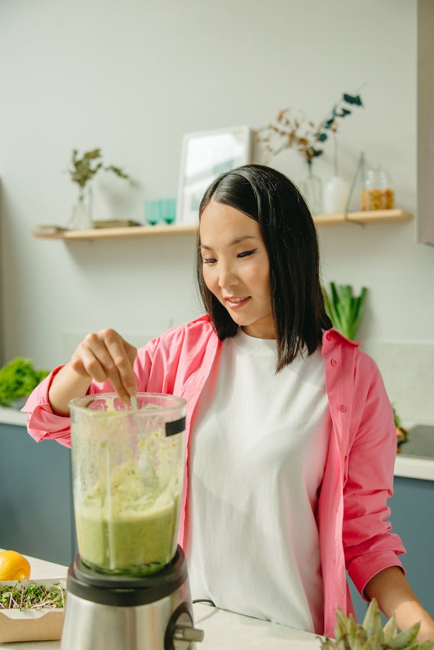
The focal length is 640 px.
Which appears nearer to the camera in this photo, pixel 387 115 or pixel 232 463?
pixel 232 463

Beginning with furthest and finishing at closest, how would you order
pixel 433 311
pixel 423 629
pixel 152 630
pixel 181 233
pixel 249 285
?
pixel 181 233 > pixel 433 311 > pixel 249 285 > pixel 423 629 > pixel 152 630

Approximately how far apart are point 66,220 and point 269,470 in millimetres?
2557

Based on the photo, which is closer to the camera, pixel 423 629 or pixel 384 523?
pixel 423 629

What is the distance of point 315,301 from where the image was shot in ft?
3.91

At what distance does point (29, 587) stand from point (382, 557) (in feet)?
1.90

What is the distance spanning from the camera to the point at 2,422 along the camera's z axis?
281cm

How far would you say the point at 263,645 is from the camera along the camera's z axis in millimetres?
958

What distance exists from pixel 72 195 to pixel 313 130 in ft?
4.41

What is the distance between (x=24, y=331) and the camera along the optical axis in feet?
11.6

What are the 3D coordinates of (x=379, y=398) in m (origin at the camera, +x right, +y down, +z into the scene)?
(0.29, 0.13, 1.15)

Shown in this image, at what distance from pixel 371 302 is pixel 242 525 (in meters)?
1.66

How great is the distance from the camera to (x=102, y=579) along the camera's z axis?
736 mm

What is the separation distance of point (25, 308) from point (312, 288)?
8.69 feet

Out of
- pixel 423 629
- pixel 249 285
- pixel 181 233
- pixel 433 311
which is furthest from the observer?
pixel 181 233

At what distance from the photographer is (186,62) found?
2.97m

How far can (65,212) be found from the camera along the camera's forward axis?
3346 mm

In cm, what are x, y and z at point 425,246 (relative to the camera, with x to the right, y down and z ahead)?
(81, -31, 248)

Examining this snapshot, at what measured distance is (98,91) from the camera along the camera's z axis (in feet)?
10.6

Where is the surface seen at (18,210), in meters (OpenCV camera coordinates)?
(-1.09, -0.63, 3.51)

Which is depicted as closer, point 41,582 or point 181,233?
point 41,582

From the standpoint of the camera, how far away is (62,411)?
1.08 m

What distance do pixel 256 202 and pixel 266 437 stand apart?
1.34 feet
